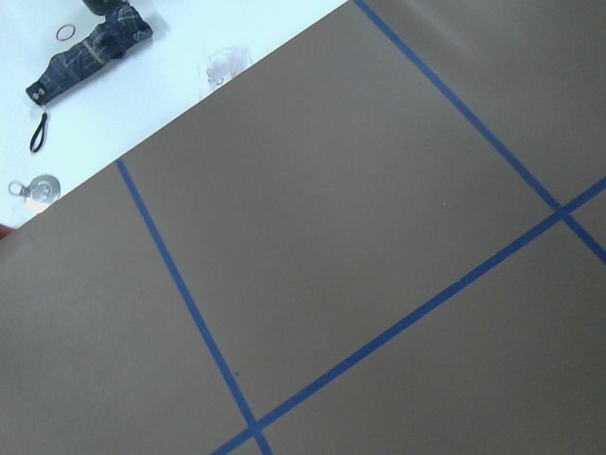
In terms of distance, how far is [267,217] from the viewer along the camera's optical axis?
540 millimetres

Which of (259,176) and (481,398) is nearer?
(481,398)

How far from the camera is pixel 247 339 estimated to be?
496 mm

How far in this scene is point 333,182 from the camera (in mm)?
539

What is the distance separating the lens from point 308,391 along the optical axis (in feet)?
1.530

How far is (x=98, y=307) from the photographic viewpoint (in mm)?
543

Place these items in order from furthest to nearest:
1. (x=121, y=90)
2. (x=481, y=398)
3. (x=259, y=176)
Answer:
(x=121, y=90), (x=259, y=176), (x=481, y=398)

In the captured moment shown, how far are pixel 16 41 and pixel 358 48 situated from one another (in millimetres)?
688

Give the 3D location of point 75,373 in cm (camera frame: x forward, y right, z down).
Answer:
(52.1, -27.1, 17.0)

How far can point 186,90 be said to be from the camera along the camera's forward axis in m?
0.758

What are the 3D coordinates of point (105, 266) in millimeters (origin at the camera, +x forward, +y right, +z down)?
(560, -252, 48)

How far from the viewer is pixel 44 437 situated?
1.646 feet

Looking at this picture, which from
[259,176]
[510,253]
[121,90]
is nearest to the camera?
[510,253]

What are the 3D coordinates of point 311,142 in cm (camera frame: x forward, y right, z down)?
(56.2, 1.1, -11.1)

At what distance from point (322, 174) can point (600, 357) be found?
0.349 m

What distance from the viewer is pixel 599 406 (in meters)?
0.413

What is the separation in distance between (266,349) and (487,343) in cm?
23.3

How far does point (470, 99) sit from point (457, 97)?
0.015m

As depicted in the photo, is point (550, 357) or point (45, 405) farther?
point (45, 405)

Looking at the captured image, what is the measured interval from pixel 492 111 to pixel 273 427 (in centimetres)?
44.1

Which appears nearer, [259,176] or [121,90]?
[259,176]

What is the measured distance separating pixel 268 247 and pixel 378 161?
17.0cm

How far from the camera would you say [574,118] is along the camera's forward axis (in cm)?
50.9
